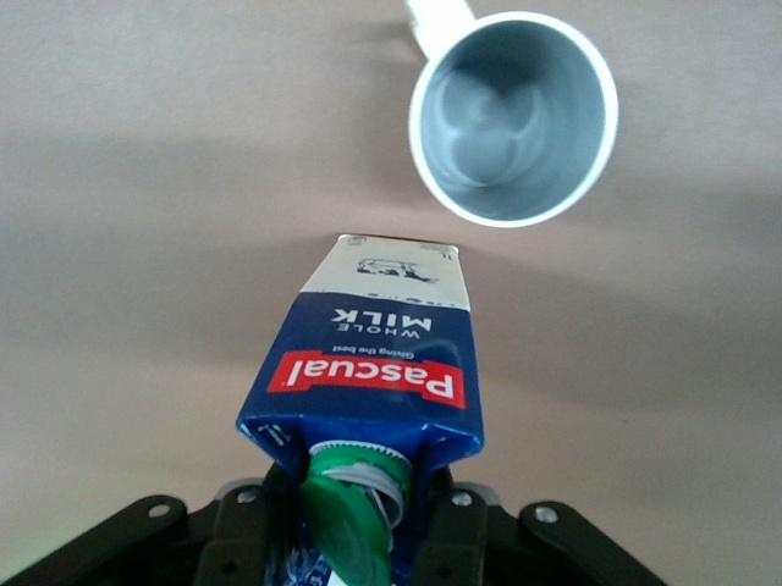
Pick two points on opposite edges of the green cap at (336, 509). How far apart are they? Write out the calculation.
Actual size ≈ 2.5 cm
Endpoints: (303, 503), (397, 522)
Size in the image = √((397 - 303)² + (522 - 503)²) = 96 px
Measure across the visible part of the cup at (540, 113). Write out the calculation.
Actual size ≈ 8.1 cm
Endpoints: (409, 113), (617, 113)
Size in the image = 617 - 409 = 208 px
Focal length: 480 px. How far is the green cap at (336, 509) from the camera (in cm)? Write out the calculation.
Distance from the camera = focal length · actual size / size in the image = 480 · 2.5 / 96 = 12.5 cm
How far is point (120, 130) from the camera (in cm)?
29.6
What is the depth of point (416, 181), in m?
0.293
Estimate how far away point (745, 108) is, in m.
0.264
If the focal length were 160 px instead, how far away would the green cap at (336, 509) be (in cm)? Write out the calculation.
Distance from the camera = focal length · actual size / size in the image = 160 · 2.5 / 96 = 4.2 cm
